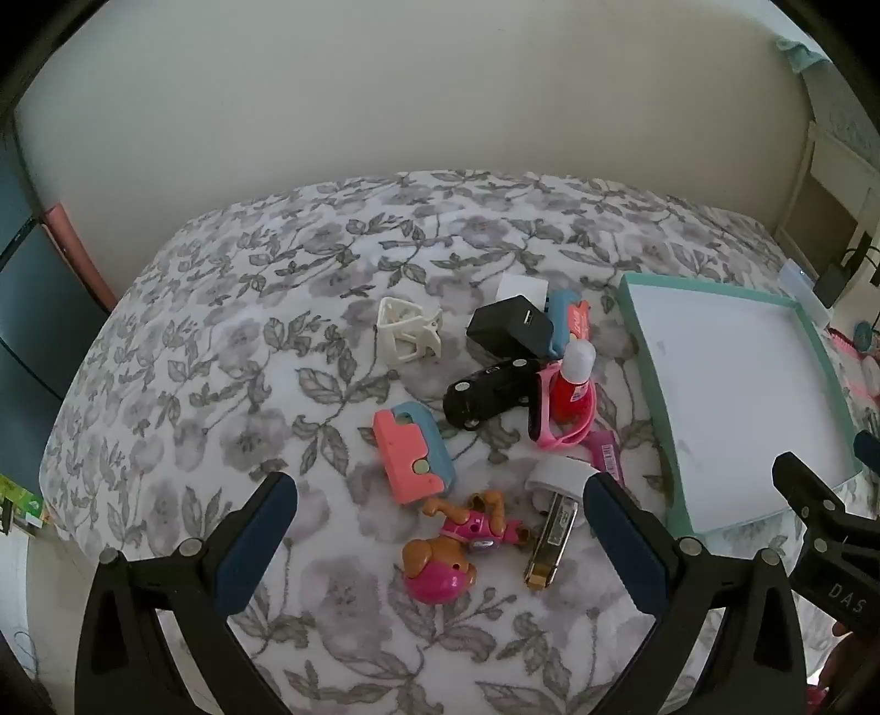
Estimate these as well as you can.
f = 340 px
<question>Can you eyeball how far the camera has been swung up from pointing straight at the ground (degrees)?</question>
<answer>37 deg</answer>
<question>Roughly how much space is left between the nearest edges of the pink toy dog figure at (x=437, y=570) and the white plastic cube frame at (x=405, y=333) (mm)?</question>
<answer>109 mm</answer>
